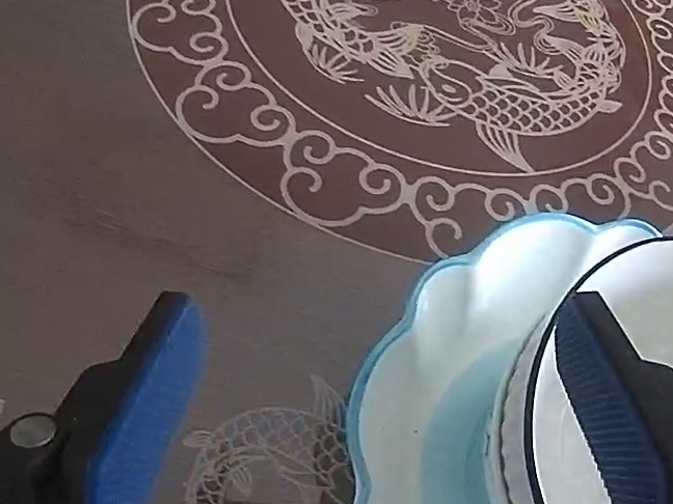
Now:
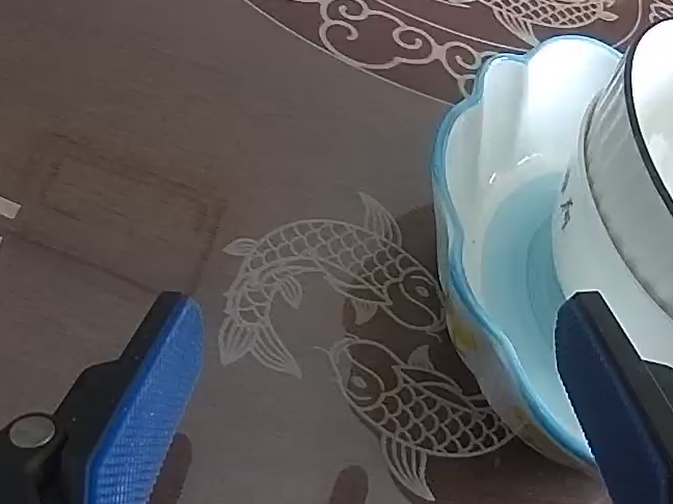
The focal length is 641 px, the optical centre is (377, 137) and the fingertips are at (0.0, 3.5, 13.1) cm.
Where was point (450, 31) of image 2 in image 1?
[423, 163]
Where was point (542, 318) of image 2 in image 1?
out of view
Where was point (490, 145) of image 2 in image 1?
[433, 348]
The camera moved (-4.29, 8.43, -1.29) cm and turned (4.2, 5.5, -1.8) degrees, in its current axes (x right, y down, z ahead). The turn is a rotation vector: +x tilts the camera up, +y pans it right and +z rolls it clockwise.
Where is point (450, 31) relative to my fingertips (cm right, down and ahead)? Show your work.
Same point in image 1: (423, 163)
Lens distortion: small
With the camera's turn undone = (423, 163) rotated by (-4.2, -5.5, 1.8) degrees = (360, 211)
Disparity in y = 211 − 31 = 180 px
Pixels from centre = 211 − 137 = 74 px
Depth = (focal length × move down − pixels from centre × move ahead) ÷ disparity = (641 × 8.43 − 74 × (-1.29)) ÷ 180 = (5403.63 − (-95.46)) ÷ 180 = 5499.09 ÷ 180 = 30.6 cm
Right of the camera = (x − centre x) × depth ÷ focal length = (450 − 377) × 30.6 ÷ 641 = 3.5 cm
Down from the camera = (y − centre y) × depth ÷ focal length = (31 − 137) × 30.6 ÷ 641 = -5.1 cm
Offset = (right, down, depth) − fingertips = (3.5, -5.1, 30.6) − (0.0, 3.5, 13.1) = (3.5, -8.6, 17.5) cm
Between the fingers? no
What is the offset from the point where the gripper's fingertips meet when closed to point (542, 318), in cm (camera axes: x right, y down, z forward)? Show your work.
Same point in image 1: out of view, so can't triangulate
Estimated depth ≈ 18.2 cm
Right of the camera ≈ 4.9 cm
Down from the camera ≈ 5.4 cm
Offset = (right, down, depth) − fingertips = (4.9, 5.4, 18.2) − (0.0, 3.5, 13.1) = (4.9, 1.9, 5.1) cm
Between the fingers? no
